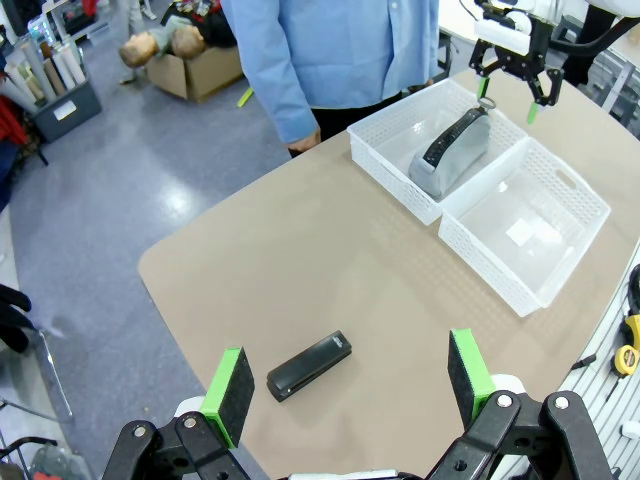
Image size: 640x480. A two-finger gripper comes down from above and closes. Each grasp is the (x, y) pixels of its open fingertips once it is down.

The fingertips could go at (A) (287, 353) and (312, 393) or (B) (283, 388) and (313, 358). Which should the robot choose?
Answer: A

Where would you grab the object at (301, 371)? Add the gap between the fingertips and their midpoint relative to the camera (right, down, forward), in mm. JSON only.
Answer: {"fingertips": [[304, 344], [325, 382]], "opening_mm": 59, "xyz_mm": [-9, 153, 457]}

